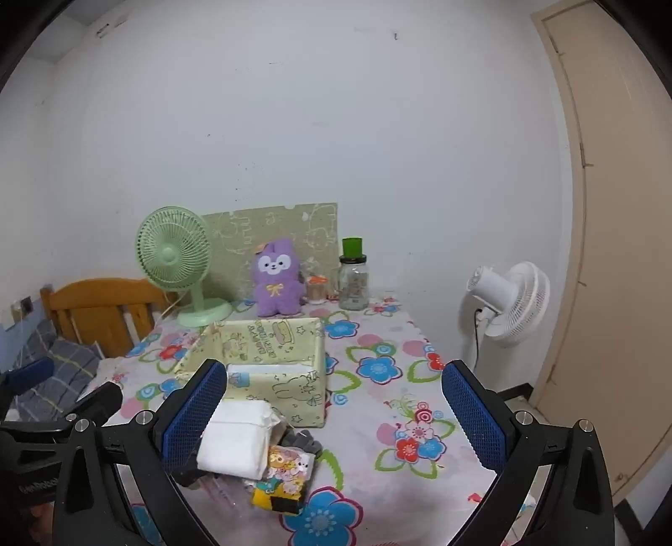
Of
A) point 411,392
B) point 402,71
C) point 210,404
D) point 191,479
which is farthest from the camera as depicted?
point 402,71

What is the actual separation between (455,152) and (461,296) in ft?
1.668

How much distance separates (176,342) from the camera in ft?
1.779

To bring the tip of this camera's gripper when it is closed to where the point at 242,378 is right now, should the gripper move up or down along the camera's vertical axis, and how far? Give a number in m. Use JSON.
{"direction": "down", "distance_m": 0.071}

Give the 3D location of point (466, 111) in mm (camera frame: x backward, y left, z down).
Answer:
(-655, -460, -609)

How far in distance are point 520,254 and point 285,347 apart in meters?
0.949

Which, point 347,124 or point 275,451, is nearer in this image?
point 275,451

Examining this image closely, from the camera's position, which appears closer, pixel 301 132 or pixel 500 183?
pixel 301 132

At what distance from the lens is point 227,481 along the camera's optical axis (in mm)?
216

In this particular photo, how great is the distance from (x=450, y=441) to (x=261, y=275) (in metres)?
0.591

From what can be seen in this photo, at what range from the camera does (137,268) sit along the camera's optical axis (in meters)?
0.729

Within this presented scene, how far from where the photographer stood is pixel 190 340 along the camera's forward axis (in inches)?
21.86

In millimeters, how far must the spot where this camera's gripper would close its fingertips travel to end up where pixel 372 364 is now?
348

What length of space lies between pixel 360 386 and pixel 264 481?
0.758 feet

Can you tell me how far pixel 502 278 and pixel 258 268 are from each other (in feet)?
2.389

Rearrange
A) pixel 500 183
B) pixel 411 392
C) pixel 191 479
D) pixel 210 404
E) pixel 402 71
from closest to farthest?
1. pixel 210 404
2. pixel 191 479
3. pixel 411 392
4. pixel 402 71
5. pixel 500 183

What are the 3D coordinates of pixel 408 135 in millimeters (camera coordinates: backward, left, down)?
(-683, -233, -475)

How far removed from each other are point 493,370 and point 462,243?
0.647m

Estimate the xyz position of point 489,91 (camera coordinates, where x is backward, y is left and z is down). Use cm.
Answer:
(-62.2, -58.3, -73.5)

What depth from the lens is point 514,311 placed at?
2.060ft

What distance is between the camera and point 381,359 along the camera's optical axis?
0.469 meters

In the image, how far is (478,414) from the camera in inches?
2.87

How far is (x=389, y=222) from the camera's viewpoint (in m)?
0.768

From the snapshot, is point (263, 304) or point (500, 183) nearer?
point (263, 304)

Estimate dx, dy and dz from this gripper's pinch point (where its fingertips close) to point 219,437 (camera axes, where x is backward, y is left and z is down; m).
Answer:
(-0.083, 0.118, 0.116)

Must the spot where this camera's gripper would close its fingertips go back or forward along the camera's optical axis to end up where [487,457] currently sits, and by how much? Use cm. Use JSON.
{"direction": "back", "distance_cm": 6.9}

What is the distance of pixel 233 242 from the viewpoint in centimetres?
75.1
